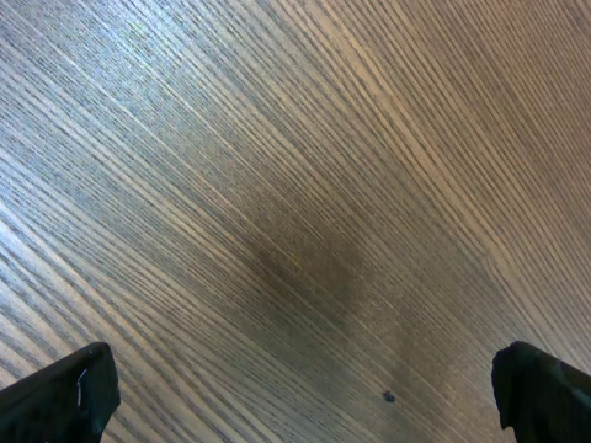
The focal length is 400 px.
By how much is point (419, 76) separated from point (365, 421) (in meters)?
0.155

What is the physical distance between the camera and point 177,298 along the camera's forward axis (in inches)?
6.21

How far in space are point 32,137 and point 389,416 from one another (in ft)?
0.612

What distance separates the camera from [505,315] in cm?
19.0

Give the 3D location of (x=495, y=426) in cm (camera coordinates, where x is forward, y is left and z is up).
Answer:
(20.0, -10.3, -10.6)

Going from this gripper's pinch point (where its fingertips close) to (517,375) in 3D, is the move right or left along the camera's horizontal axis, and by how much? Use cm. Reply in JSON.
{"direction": "right", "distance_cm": 4.7}

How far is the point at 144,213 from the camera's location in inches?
5.92

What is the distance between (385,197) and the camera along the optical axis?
0.168 m

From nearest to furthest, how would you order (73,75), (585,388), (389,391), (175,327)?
(585,388)
(73,75)
(175,327)
(389,391)

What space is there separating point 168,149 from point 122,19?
46 millimetres

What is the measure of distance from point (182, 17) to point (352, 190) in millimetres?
89

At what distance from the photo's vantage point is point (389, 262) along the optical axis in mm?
174

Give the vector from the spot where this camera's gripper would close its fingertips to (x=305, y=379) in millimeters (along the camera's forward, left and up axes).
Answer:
(79, -2, -35)

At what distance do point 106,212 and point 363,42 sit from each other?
0.383 ft

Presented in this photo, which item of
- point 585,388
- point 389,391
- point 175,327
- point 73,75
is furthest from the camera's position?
point 389,391

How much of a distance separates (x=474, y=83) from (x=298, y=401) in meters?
0.158

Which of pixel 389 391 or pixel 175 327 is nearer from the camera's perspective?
pixel 175 327

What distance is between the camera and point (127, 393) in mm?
160

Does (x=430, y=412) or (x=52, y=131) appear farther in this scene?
(x=430, y=412)

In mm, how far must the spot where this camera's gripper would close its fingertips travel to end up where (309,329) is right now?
77

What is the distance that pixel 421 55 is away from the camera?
0.526ft

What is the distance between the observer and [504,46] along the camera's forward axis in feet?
0.546

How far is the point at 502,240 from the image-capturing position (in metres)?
0.183

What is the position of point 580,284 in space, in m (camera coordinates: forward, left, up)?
(0.196, -0.145, -0.032)

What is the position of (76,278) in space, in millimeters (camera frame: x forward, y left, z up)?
(150, 80, -21)

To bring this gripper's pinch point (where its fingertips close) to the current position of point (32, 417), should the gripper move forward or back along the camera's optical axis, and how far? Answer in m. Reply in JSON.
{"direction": "back", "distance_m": 0.025}
